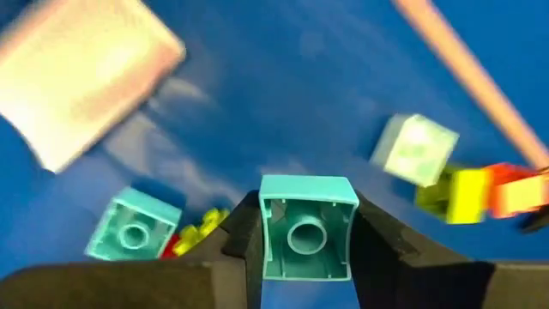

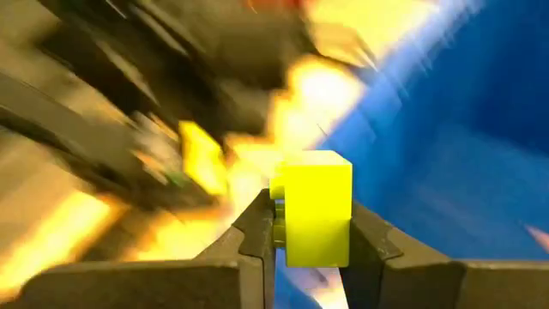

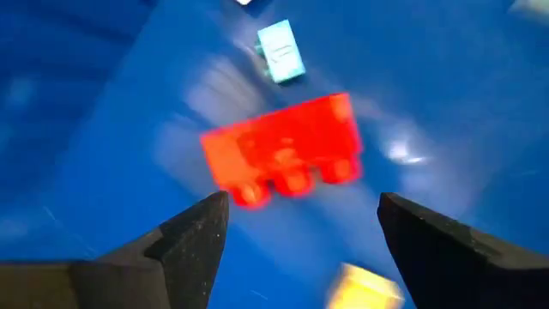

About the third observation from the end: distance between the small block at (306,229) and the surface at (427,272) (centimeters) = 4.9
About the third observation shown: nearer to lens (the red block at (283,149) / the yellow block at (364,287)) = red block
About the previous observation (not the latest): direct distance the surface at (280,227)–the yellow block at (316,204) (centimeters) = 1.3
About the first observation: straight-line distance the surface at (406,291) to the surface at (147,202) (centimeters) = 14.0
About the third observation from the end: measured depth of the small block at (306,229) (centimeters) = 9.7
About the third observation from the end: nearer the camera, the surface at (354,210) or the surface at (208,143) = surface at (354,210)
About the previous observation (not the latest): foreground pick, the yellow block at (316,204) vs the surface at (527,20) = yellow block at (316,204)
